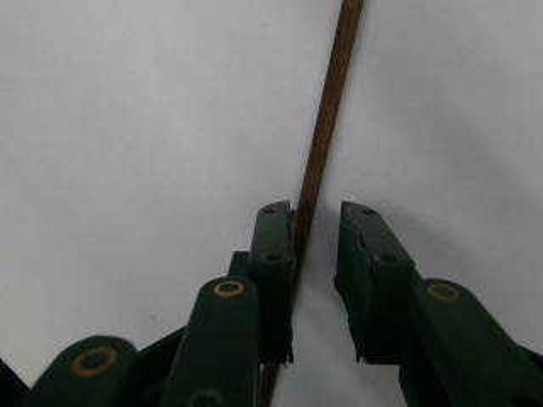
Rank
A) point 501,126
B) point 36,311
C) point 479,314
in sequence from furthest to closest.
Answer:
point 36,311 > point 501,126 > point 479,314

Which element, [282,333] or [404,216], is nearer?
[282,333]

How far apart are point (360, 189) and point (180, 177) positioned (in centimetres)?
5.6

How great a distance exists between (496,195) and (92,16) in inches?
5.30

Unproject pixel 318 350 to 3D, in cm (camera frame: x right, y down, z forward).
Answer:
(1.5, 4.7, 11.7)

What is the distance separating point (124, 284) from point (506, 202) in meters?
0.122

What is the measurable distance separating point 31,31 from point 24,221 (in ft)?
0.201

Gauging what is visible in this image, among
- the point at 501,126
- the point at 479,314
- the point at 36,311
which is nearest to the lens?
the point at 479,314

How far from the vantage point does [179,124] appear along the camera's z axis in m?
0.115

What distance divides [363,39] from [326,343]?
0.307 ft

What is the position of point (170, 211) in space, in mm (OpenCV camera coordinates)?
(-32, 2, 118)

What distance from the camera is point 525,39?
10.3 cm

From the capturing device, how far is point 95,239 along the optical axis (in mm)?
121

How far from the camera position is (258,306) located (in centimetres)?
6.6

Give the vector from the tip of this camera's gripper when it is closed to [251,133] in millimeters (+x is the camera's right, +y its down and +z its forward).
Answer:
(-17, -30, 1)

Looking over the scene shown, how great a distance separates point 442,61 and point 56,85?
11.9 cm

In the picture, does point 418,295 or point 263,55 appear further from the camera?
point 263,55

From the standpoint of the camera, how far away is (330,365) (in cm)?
11.7

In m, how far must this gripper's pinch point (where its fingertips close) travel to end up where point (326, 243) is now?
0.007

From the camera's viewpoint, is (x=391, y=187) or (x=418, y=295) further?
(x=391, y=187)

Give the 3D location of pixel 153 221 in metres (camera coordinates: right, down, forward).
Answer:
(-0.038, 0.006, 0.119)

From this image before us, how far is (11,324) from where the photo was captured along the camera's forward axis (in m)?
0.127

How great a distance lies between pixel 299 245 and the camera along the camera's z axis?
114mm

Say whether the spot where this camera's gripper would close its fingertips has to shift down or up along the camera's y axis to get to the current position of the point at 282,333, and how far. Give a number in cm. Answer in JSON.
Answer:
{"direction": "down", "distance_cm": 1.7}

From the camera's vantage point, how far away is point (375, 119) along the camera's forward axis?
0.109 m

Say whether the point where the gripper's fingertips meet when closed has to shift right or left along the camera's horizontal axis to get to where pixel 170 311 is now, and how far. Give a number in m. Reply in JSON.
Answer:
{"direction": "left", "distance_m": 0.044}

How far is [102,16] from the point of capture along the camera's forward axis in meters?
0.115
